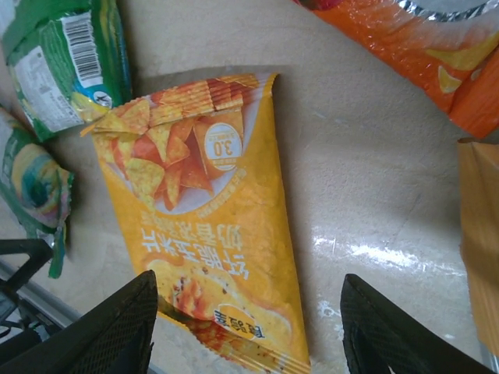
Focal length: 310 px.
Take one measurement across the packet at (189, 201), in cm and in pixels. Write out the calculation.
True size: about 14.0 cm
Edge pixels: (177, 86), (206, 346)
Size in the image = sqrt((206 - 177)^2 + (346 - 86)^2) = 262 px
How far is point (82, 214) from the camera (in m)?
0.276
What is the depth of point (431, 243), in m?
0.110
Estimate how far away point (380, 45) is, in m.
0.090
